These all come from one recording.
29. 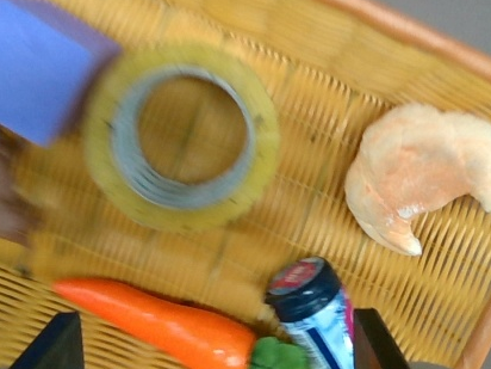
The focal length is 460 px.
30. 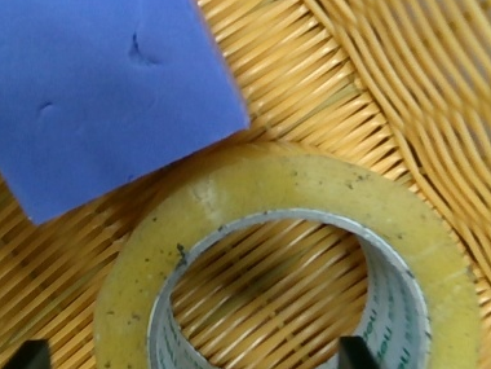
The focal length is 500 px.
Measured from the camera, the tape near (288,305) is 189 millimeters away.
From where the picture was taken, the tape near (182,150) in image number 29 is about 312 millimeters away.
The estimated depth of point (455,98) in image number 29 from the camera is 259 millimeters.
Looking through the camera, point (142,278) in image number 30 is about 133 millimeters away.
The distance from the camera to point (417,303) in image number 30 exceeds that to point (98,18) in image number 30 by 32 millimeters.
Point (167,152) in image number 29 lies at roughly 312 millimeters from the camera.
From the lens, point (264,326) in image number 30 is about 189 millimeters away.
